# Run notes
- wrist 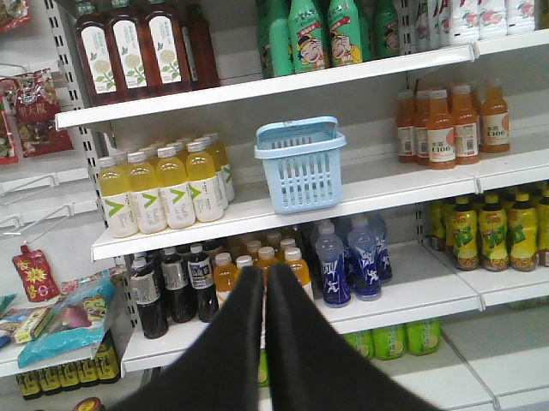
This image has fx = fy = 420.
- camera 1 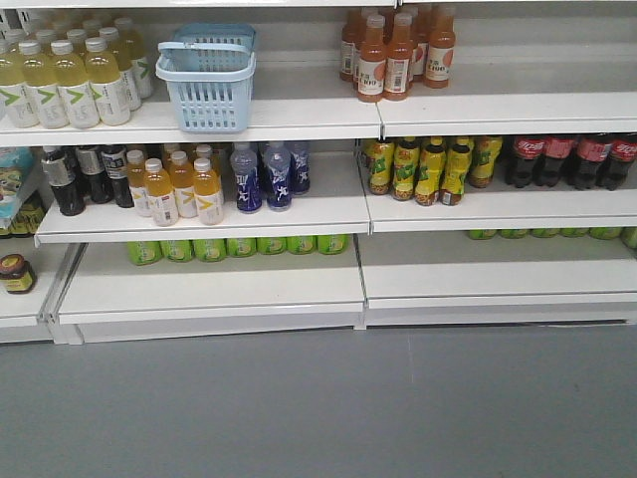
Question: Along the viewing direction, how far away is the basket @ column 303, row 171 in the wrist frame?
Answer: 89.8 centimetres

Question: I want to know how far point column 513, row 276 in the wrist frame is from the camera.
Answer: 108.9 centimetres

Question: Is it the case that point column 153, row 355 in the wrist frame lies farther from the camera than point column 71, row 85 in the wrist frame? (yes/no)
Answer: no

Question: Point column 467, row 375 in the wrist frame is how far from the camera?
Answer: 113.1 centimetres

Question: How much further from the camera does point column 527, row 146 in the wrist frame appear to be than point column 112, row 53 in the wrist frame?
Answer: 25.6 centimetres

